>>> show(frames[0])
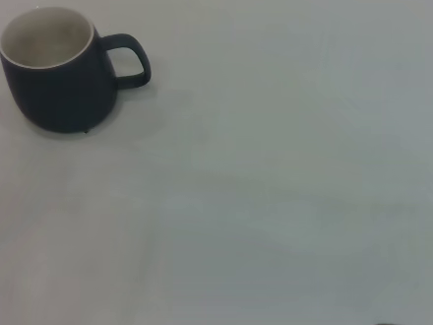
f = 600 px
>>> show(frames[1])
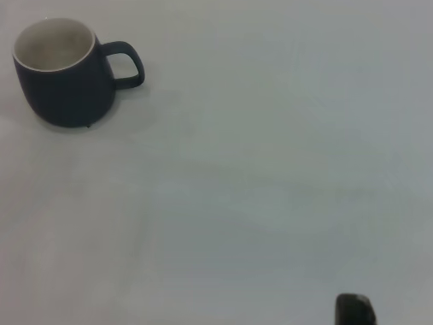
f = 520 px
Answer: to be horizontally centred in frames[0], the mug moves right.
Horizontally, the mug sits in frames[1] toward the left.
